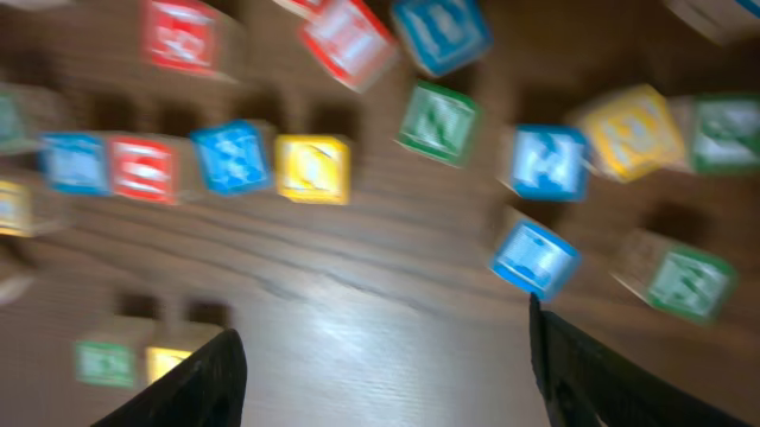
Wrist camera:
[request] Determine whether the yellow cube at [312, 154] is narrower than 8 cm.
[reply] Yes
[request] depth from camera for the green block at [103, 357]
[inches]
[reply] 8.7
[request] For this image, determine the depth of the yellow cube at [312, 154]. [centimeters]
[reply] 18.2
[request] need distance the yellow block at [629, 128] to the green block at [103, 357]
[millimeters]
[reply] 300
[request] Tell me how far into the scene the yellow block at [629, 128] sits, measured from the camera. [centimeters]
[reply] 16.7
